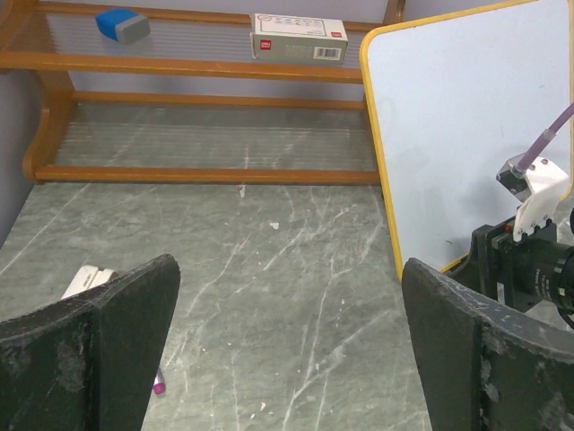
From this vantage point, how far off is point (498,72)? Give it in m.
0.44
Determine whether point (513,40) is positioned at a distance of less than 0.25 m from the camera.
no
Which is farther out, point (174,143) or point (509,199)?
point (174,143)
